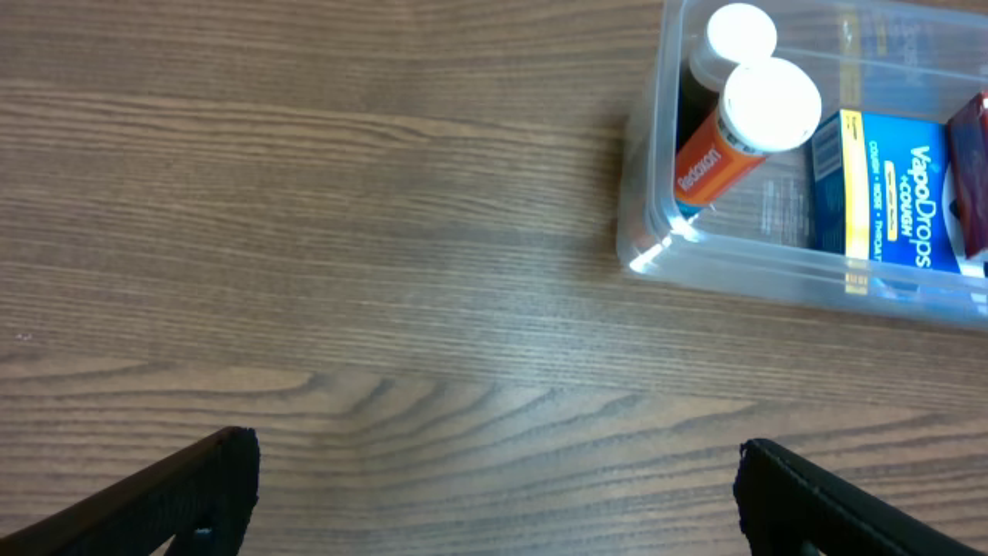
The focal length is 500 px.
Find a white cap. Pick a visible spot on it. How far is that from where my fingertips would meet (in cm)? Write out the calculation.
Where the fingertips would meet: at (492, 457), depth ≈ 9.5 cm
White cap: at (769, 99), depth ≈ 17.1 cm
Ahead = object depth − fingertip depth = 17.1 − 9.5 = 7.6 cm
Right of the fingertips ≈ 9.5 cm
Down from the fingertips ≈ -9.6 cm
Straight-line distance = √(ahead² + right² + down²) = √(7.6² + 9.5² + (-9.6)²) = 15.5 cm
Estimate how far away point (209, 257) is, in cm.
28.8
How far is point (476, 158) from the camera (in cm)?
31.0
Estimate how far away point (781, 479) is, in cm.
8.1
